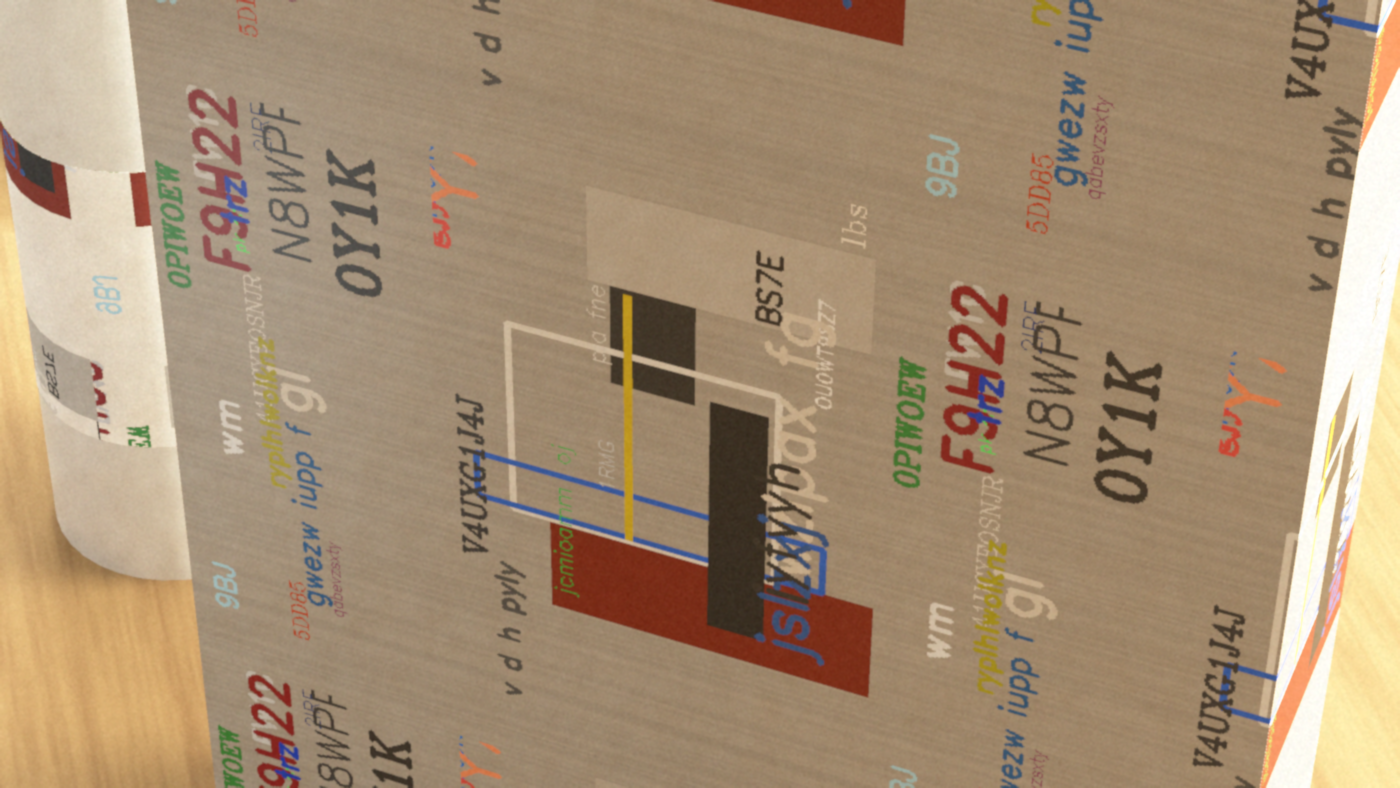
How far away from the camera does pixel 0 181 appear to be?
922mm

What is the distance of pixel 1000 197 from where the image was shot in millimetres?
535

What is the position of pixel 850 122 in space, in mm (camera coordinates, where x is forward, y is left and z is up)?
(537, -23, 42)

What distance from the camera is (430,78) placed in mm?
566

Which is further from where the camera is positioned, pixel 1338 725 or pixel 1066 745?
pixel 1338 725

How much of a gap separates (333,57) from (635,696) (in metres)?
0.135

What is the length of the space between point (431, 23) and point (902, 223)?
8.2 cm

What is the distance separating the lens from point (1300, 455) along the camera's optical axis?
0.541 meters

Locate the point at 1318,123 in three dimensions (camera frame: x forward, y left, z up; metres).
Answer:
(0.504, -0.089, 0.039)

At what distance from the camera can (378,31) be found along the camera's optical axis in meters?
0.564

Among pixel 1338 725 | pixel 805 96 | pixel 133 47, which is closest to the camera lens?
pixel 805 96

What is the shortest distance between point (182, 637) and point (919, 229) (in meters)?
0.298

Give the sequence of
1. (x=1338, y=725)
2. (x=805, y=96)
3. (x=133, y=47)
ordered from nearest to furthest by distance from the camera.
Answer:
(x=805, y=96) < (x=133, y=47) < (x=1338, y=725)

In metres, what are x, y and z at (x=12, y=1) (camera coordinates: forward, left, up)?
(0.720, 0.141, 0.080)

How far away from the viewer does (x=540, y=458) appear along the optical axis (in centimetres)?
60.8

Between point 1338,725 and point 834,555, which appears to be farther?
point 1338,725

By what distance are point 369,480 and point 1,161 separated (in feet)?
1.100

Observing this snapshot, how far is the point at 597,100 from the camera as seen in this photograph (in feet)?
1.819

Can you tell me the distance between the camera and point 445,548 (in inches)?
24.85

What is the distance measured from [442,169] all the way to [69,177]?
0.181m

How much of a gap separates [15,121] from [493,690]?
0.577 feet

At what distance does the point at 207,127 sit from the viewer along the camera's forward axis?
0.592 metres
